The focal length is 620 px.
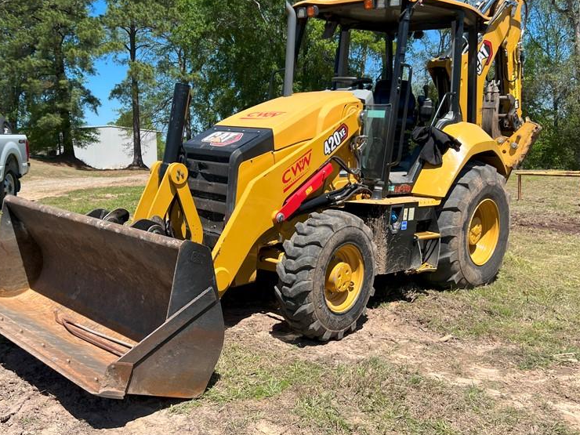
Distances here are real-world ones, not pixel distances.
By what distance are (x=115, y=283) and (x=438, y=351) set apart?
2551mm

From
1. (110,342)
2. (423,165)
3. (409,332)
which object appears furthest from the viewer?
(423,165)

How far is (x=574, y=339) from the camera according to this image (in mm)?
5179

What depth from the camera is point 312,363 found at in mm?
4527

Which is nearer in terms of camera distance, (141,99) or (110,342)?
(110,342)

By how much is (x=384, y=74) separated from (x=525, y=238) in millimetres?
4122

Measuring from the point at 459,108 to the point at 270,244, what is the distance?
297 cm

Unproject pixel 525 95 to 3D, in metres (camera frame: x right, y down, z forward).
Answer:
(11.57, -6.03, 30.56)

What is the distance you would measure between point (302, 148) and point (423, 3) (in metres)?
1.98

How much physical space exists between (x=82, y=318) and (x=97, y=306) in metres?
0.14

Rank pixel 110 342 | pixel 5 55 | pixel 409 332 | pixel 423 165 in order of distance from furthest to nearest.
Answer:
pixel 5 55 > pixel 423 165 > pixel 409 332 > pixel 110 342

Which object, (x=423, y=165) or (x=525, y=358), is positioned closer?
(x=525, y=358)

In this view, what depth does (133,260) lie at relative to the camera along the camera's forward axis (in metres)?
4.34

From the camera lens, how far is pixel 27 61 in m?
26.2

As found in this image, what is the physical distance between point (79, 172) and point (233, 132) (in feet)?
77.5

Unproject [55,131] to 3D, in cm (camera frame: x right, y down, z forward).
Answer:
(-1134, -416, 2929)

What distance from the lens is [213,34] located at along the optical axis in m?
27.9

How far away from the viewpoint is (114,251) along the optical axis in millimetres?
4484

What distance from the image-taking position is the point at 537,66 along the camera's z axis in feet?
109

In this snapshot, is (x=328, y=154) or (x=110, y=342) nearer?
(x=110, y=342)

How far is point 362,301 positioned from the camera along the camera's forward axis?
5137mm

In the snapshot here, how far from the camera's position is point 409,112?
21.5 feet

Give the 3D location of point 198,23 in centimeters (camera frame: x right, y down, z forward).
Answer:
(-408, -864, 2711)
